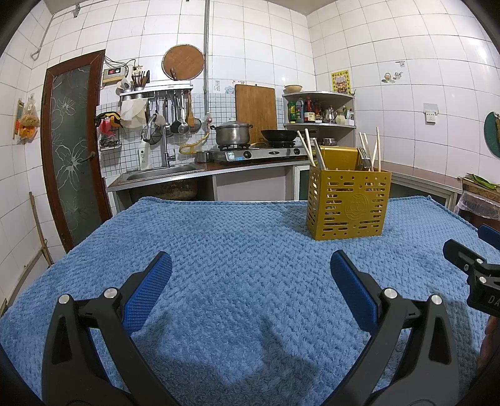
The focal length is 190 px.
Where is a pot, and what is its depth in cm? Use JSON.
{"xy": [231, 133], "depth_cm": 125.8}
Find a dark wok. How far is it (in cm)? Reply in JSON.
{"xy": [273, 136], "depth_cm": 145.8}
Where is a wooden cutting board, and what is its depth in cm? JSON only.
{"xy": [256, 102], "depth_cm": 165.4}
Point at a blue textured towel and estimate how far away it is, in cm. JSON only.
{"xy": [250, 322], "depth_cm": 17.6}
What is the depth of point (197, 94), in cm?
140.2
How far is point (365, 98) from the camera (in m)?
1.449
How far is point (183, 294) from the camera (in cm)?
21.2
